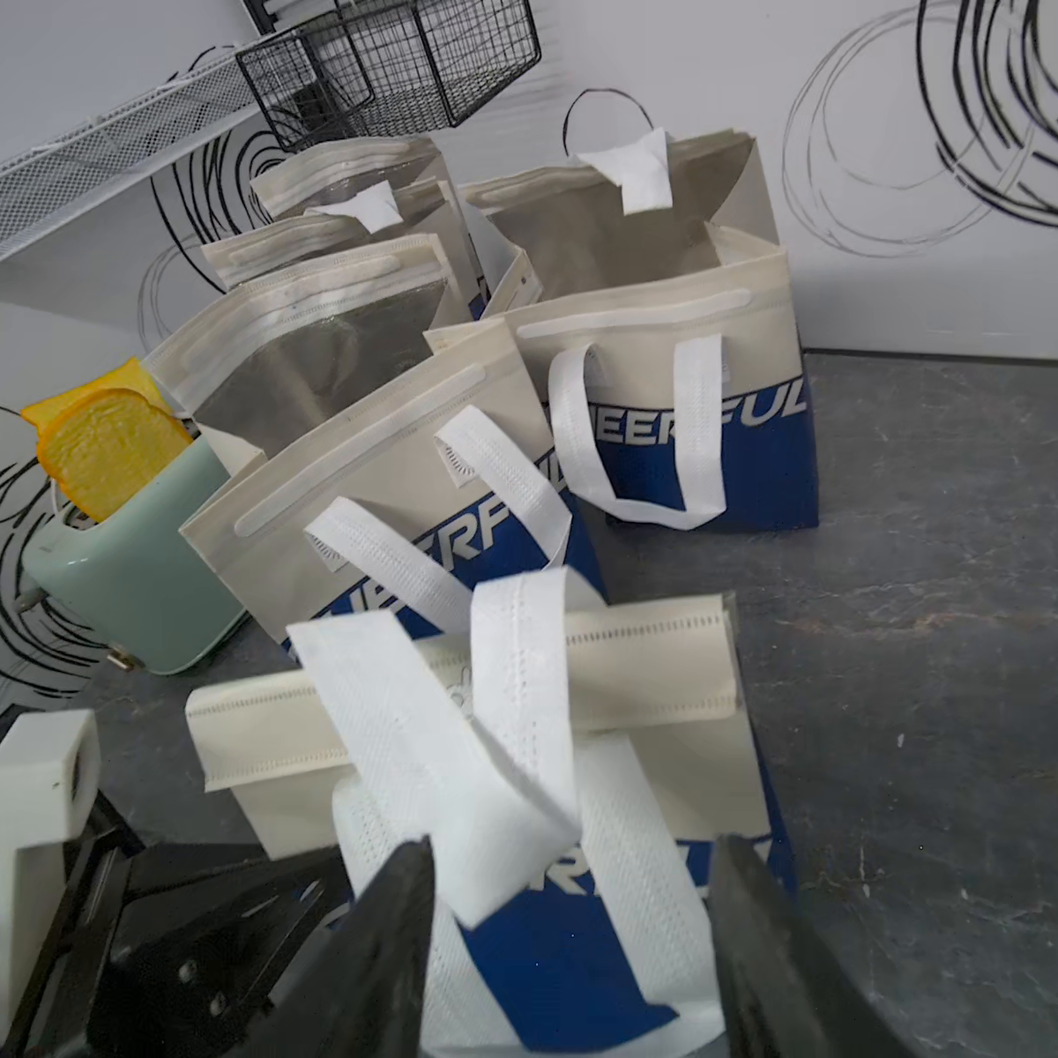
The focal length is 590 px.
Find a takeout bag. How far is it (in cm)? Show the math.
Pixel: (414, 501)
Edge pixels: (227, 586), (553, 452)
Size in pixels = √((553 − 227)² + (586 − 452)²) = 352 px
True size ≈ 19.3 cm
Depth = focal length × true size ÷ size in pixels = 590 × 19.3 ÷ 352 = 32.3 cm
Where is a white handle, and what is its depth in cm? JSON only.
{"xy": [696, 361], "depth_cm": 32.0}
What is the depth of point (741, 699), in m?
0.176
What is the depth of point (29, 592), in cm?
66.5
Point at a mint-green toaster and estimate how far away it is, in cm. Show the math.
Pixel: (121, 570)
Edge pixels: (119, 508), (196, 660)
Size in pixels = √((196 − 119)² + (660 − 508)²) = 170 px
True size ≈ 15.9 cm
Depth = focal length × true size ÷ size in pixels = 590 × 15.9 ÷ 170 = 55.2 cm
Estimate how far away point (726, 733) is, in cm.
17.9
